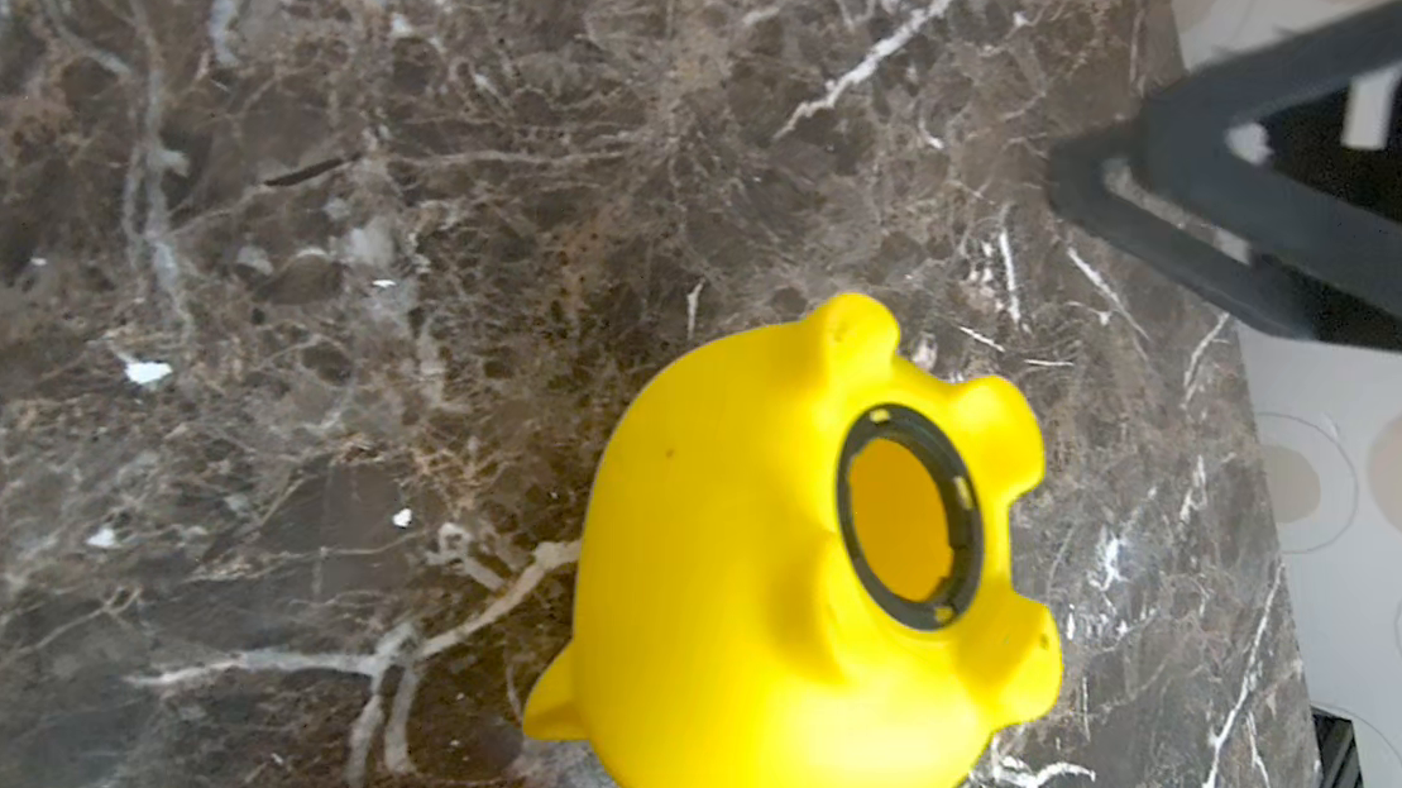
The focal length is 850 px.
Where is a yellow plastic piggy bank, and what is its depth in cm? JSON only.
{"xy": [794, 671], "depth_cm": 15.7}
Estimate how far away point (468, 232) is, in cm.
21.5
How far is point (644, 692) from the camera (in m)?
0.166
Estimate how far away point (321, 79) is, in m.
0.195
